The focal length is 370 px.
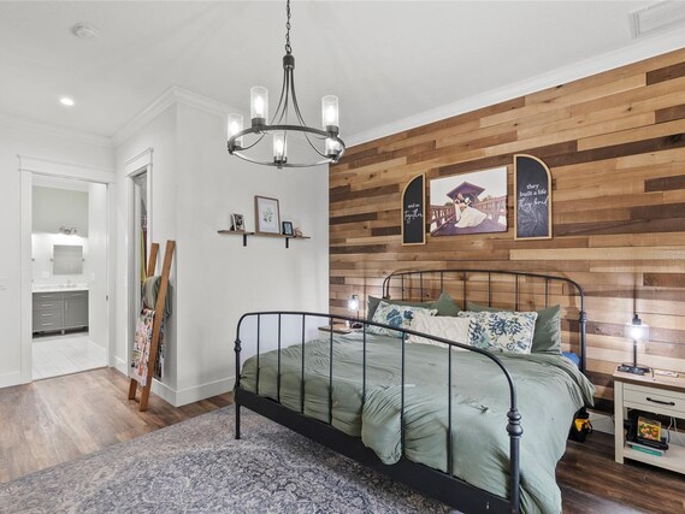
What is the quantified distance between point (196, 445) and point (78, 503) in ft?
2.48

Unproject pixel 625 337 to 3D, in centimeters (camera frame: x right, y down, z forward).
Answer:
(209, 60, 285)

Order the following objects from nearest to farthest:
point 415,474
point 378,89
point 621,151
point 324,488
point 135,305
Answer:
1. point 415,474
2. point 324,488
3. point 621,151
4. point 378,89
5. point 135,305

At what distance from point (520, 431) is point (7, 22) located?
3.76 meters

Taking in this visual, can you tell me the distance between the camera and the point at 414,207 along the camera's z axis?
4.05 m

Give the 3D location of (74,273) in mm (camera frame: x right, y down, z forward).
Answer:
(-5280, 330, 7003)

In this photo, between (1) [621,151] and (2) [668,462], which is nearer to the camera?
(2) [668,462]

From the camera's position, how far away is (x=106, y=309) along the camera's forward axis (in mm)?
5095

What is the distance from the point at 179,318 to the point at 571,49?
3901 millimetres

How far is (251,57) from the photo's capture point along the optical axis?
2.85 meters

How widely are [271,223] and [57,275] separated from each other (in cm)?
538

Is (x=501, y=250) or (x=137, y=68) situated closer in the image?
(x=137, y=68)

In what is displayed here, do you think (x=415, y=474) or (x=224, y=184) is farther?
(x=224, y=184)

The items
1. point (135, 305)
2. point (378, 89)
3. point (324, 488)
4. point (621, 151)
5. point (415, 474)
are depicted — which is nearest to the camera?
point (415, 474)

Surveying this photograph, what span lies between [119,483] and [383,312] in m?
2.39

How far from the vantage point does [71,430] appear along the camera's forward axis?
2.83 meters

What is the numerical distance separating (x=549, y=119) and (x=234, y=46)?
8.66ft

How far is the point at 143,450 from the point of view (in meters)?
2.52

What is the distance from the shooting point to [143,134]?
3921 mm

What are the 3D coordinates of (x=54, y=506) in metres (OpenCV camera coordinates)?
(-1.56, 1.35, 1.93)

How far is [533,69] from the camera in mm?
3127

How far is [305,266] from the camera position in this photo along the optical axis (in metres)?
4.67

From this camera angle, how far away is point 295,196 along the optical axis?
15.0 ft
